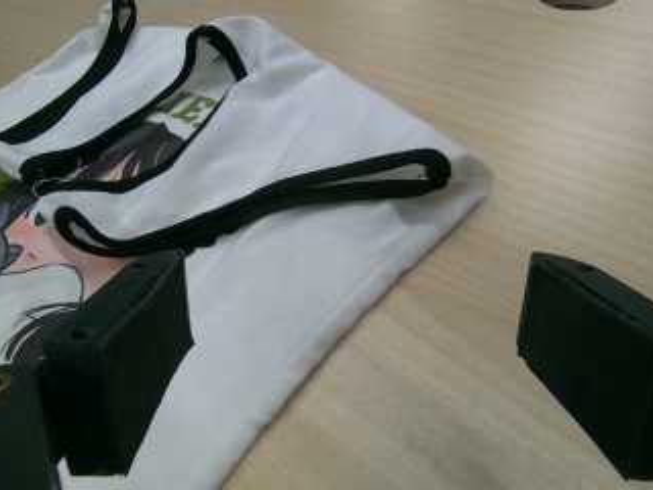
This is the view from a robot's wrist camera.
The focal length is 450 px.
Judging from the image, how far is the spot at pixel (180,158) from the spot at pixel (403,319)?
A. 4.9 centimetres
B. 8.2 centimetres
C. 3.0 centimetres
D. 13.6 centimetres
D
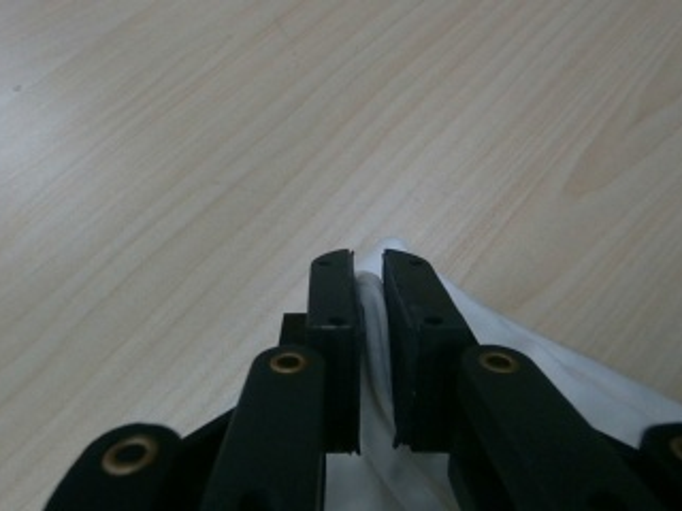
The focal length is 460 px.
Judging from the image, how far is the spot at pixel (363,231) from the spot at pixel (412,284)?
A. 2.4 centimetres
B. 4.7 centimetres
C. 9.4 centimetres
C
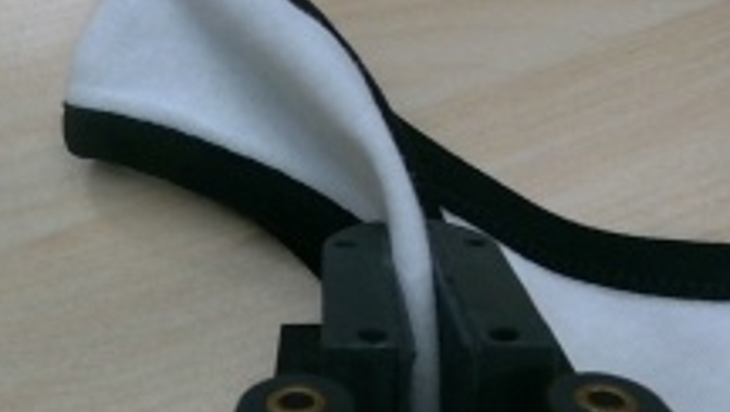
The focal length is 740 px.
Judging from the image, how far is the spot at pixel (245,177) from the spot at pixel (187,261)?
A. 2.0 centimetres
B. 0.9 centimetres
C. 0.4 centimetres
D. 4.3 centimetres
A
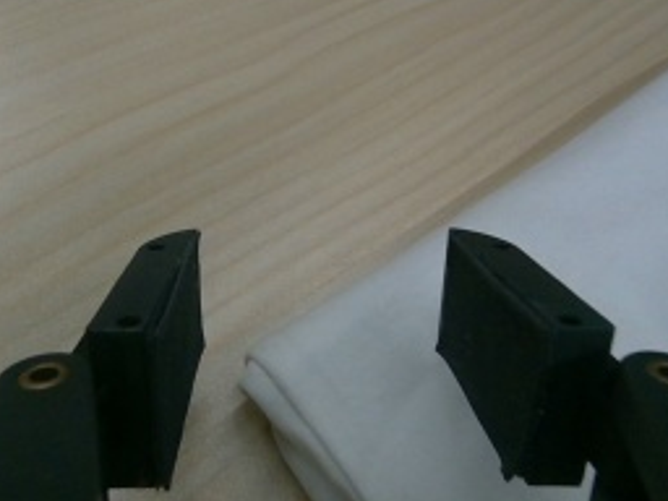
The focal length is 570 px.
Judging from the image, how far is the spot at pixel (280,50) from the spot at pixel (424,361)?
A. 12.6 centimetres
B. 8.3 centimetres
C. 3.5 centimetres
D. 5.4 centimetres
A
